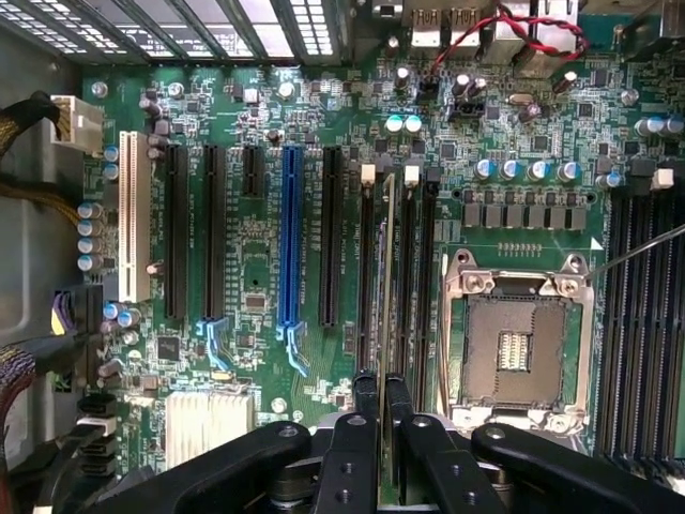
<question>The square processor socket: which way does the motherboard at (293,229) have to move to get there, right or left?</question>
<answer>Right</answer>
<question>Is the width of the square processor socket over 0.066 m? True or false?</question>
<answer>False</answer>
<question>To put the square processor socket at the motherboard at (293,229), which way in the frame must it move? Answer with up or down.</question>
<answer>Up</answer>
